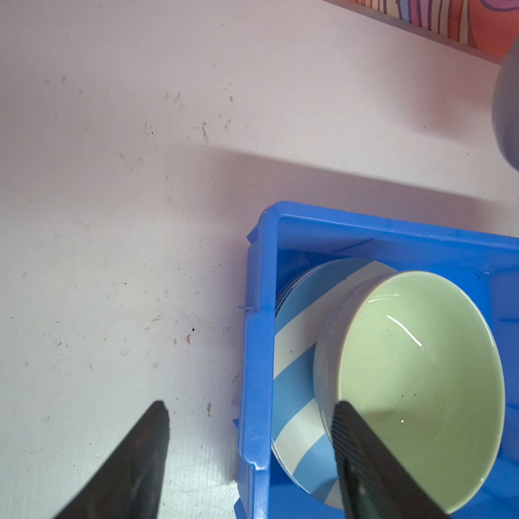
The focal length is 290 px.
### Measured horizontally, which side edge of the photo is a longer distance from the pale green bowl at [405, 352]: right or left?
Left

### A crop window starts centred on the image; to bring it closer to the pale green bowl at [405, 352], should it slide right or left?
Right

